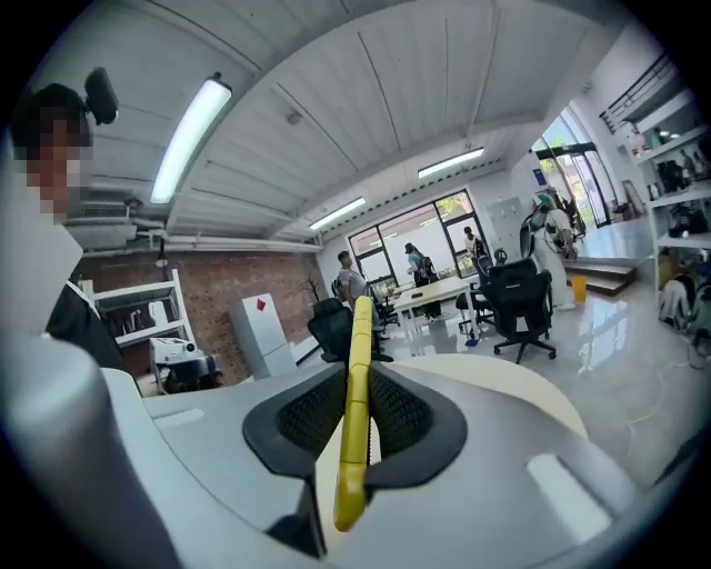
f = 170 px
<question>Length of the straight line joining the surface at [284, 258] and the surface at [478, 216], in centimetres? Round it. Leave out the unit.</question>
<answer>489</answer>
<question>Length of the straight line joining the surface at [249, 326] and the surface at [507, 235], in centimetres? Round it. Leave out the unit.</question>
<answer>514</answer>
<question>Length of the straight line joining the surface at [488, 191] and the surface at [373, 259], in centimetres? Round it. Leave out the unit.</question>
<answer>348</answer>
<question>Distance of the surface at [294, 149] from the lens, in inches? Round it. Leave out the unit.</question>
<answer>61</answer>
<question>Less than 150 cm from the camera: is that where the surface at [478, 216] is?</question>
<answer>no</answer>
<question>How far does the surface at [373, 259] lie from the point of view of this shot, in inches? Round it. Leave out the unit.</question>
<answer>187</answer>
